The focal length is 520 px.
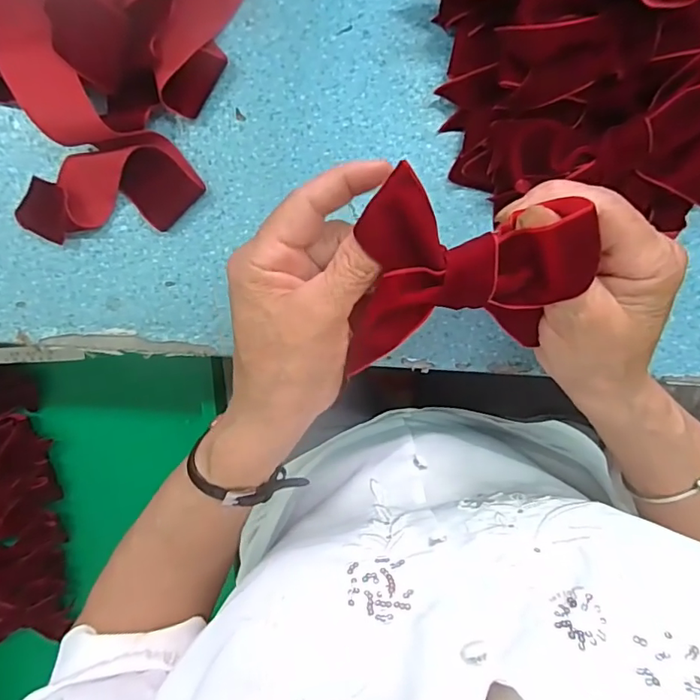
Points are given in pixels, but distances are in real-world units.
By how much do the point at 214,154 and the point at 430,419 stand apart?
0.792 feet

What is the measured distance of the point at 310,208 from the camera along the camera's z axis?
0.23 m

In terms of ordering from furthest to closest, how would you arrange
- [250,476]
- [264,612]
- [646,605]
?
[250,476] → [264,612] → [646,605]

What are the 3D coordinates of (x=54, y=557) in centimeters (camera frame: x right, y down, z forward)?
(-34.6, 24.3, 61.4)

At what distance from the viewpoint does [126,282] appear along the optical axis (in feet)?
1.09

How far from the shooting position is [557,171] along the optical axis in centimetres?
28.2

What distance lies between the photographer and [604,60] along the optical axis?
25.8 centimetres

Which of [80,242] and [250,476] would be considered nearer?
[250,476]

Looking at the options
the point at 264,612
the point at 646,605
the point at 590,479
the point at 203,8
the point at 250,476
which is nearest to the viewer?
the point at 646,605

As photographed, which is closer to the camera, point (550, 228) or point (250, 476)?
point (550, 228)

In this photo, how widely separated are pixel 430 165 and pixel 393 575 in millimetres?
228

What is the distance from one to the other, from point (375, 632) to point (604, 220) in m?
0.20

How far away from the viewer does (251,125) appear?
1.045 ft

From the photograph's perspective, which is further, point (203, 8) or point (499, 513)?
point (203, 8)

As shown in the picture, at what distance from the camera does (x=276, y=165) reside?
1.050 feet

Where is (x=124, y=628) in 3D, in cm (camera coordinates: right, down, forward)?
(-12.6, 15.5, 29.2)

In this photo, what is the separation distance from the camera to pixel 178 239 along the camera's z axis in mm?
328

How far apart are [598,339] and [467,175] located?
0.409 ft

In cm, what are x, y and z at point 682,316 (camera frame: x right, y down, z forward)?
(20.1, -2.0, 31.7)

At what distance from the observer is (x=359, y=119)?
1.030ft

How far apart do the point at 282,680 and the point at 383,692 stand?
4.0 centimetres

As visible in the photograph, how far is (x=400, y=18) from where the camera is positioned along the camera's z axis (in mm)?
305

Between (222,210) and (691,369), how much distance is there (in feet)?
1.00
